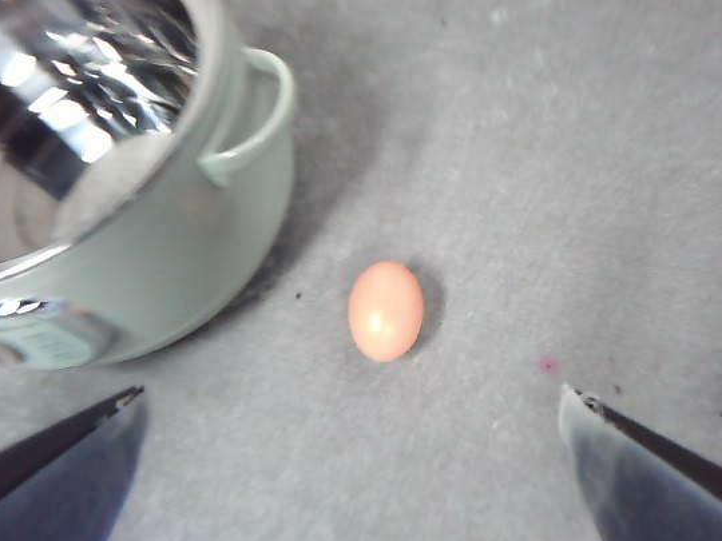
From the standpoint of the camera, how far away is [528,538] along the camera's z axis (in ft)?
0.982

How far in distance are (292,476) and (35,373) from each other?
19.4 centimetres

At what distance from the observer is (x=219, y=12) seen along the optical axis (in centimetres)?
31.9

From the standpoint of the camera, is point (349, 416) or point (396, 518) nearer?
point (396, 518)

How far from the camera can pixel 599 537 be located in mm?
105

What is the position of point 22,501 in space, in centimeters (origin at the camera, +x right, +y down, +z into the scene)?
(-4.6, 3.2, 8.2)

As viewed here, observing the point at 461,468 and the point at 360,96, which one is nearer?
the point at 461,468

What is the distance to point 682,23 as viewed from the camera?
16.02 inches

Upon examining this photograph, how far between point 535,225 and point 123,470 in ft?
1.015

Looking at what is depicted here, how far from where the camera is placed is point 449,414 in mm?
334

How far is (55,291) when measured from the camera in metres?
0.288

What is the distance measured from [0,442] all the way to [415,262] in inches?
11.33

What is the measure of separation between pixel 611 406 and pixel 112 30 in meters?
0.360

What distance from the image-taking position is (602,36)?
0.417m

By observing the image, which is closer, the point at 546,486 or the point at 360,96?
the point at 546,486

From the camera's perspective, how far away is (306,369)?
0.363 metres

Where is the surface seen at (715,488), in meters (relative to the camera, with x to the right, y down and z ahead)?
(0.053, 0.033, 0.089)

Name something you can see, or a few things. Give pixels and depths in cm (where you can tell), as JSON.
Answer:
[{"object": "small reddish-brown egg", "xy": [387, 310], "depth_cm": 32.9}, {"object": "mirror-bright steel inner wall", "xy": [56, 68]}]
